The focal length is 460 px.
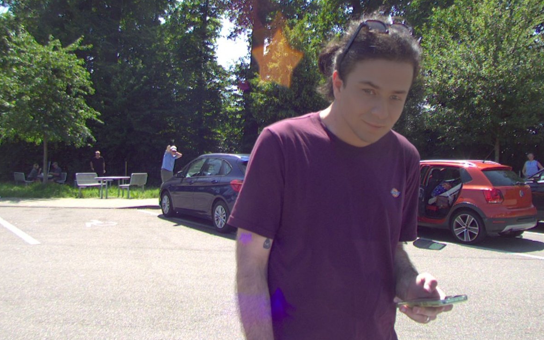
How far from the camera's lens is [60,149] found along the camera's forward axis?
91.8ft

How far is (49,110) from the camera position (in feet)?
56.4

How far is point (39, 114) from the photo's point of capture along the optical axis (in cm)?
1731

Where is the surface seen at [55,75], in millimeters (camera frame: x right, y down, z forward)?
(-8921, -3757, 18233)

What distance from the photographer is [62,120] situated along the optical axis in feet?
57.1

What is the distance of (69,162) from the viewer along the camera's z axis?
94.9 ft

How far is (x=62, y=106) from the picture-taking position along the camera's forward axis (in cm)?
1740

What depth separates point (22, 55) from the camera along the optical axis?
17045mm

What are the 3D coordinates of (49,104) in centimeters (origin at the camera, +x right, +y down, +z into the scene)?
(-871, -248, 1738)

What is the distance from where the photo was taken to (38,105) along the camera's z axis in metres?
17.5

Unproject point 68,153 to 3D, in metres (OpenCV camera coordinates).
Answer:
(-13.22, -1.07, 29.06)

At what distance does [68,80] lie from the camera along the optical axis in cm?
1829
